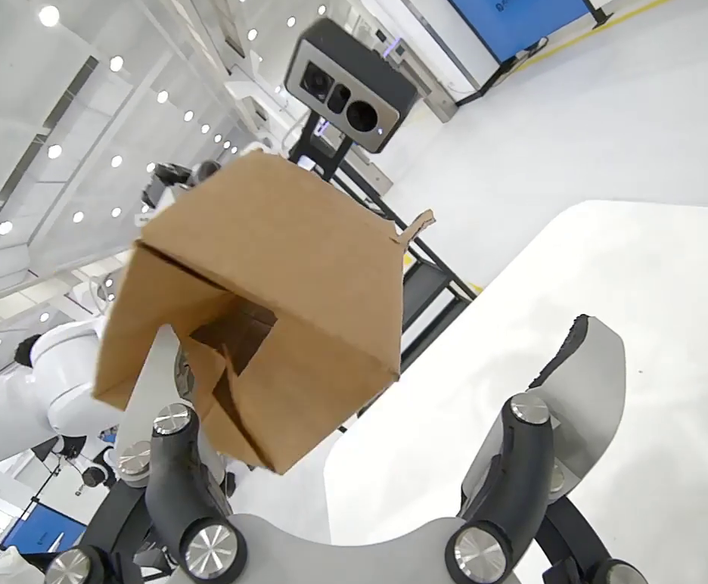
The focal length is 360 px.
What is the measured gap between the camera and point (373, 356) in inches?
4.15

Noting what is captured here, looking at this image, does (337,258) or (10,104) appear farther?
(10,104)

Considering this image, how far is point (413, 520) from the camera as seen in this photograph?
0.405 metres

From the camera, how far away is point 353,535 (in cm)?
45.6

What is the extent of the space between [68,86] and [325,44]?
208.83 inches

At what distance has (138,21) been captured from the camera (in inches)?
160.86

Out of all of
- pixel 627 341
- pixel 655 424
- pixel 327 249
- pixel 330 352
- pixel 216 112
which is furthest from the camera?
pixel 216 112

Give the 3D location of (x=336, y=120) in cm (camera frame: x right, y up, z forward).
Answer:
(-1.2, 9.5, 20.8)

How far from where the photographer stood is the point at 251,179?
0.436 feet

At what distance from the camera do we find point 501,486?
65 millimetres

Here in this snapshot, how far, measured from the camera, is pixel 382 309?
0.124m

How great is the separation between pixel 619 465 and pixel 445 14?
4.128 meters

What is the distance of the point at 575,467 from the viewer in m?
0.073

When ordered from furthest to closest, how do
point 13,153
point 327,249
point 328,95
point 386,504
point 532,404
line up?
point 13,153 → point 386,504 → point 328,95 → point 327,249 → point 532,404

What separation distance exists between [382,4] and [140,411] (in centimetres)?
430.1

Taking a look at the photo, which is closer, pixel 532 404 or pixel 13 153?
pixel 532 404

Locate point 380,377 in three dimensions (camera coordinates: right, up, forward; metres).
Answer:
(0.006, -0.026, 0.107)

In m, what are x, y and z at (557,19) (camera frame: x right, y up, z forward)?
(1.704, 2.302, 2.971)

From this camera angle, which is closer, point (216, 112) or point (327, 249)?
point (327, 249)

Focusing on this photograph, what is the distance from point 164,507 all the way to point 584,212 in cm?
58.4

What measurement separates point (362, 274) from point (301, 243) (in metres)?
0.024

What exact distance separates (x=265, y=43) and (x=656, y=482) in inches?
240.55

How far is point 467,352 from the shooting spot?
1.714 feet
